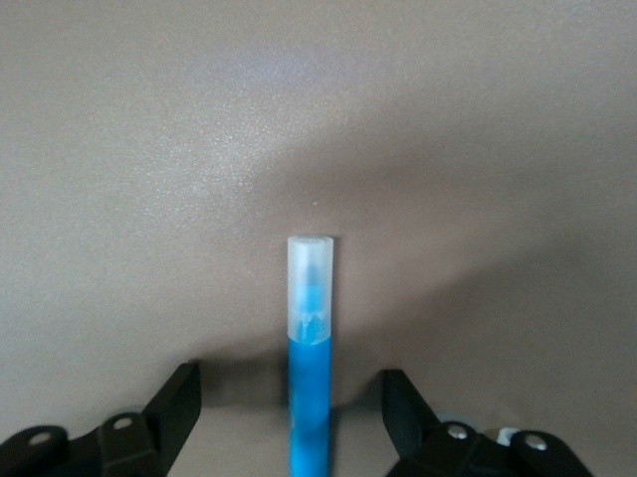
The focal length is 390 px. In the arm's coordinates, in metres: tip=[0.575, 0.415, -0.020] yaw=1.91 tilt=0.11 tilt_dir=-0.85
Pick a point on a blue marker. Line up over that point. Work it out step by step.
Blue marker: pixel (311, 378)
Going straight down, the gripper lands at: (295, 380)
Error right in the image: about 0.010 m
Error up in the image: about 0.014 m
Image right, in the arm's axes = (cos(yaw), sin(yaw)) = (cos(1.91), sin(1.91)) = (-0.333, 0.943)
Image up, in the arm's axes = (-sin(yaw), cos(yaw)) = (-0.943, -0.333)
Move = error right * image right + error up * image up = 0.010 * (-0.333, 0.943) + 0.014 * (-0.943, -0.333) = (-0.017, 0.005) m
Target = tip + move = (0.575, 0.415) + (-0.017, 0.005) = (0.558, 0.420) m
Length of the move = sqrt((-0.017)^2 + 0.005^2) = 0.018 m
Already lined up (within 0.02 m)? 0.018 < 0.02, so yes
